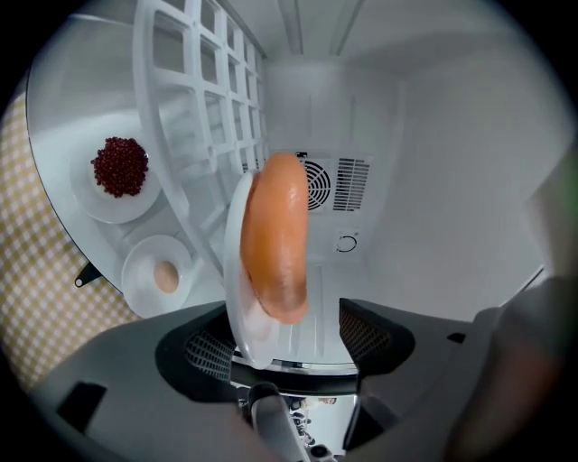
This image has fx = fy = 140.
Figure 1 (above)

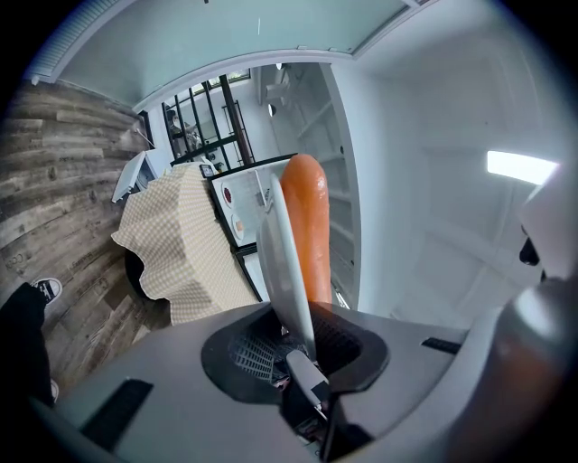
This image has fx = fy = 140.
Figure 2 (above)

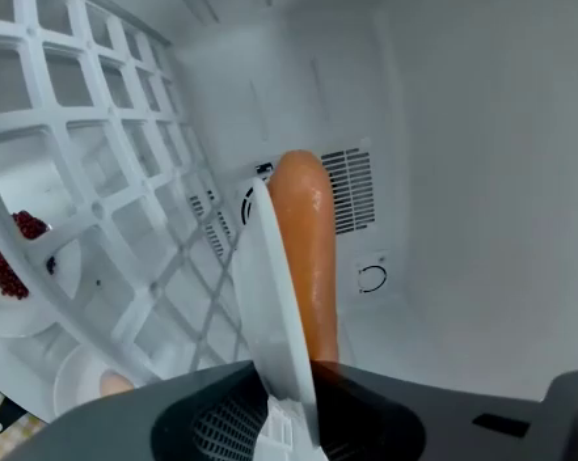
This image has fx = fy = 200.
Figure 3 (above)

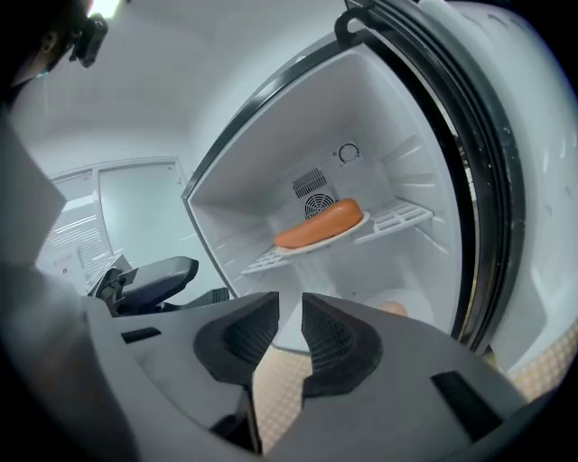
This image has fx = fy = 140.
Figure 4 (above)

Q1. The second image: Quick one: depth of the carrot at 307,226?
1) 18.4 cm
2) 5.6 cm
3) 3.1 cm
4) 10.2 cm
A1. 4

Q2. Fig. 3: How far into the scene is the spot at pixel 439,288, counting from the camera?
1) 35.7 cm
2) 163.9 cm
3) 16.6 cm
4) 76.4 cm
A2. 3

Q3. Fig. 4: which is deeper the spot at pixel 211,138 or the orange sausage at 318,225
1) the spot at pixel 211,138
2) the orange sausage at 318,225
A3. 1

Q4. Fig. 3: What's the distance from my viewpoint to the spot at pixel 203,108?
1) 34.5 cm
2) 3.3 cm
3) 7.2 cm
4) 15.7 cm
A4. 4

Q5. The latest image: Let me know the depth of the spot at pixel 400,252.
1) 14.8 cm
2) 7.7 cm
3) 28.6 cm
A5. 3

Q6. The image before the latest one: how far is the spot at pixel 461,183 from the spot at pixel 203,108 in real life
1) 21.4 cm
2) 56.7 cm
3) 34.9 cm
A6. 1

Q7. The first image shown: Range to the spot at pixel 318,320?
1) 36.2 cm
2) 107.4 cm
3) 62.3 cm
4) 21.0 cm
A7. 4

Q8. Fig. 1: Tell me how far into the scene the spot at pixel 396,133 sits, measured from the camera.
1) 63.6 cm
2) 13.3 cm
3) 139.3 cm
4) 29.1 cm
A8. 2

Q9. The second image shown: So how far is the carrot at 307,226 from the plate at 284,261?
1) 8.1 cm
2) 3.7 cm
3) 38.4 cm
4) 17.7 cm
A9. 2

